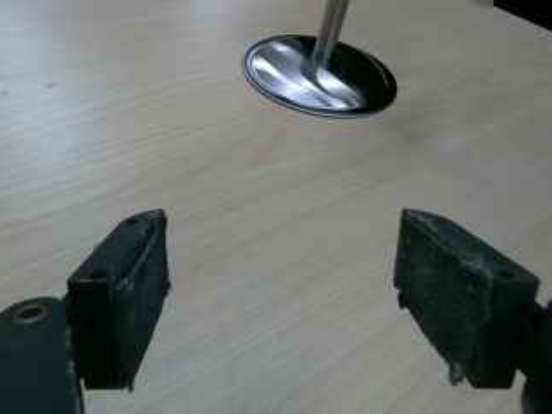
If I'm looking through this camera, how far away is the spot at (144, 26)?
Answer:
40.2 centimetres
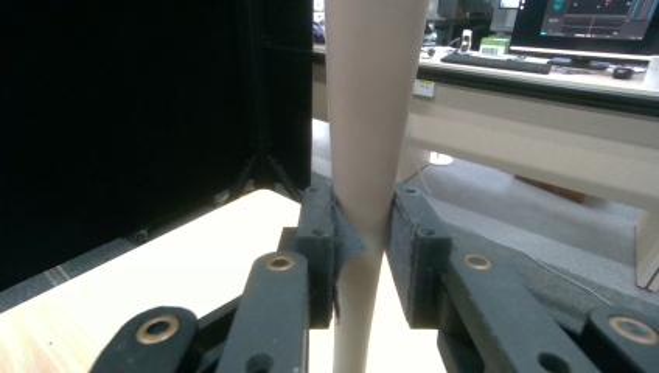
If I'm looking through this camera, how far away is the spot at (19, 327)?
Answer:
39.2 centimetres
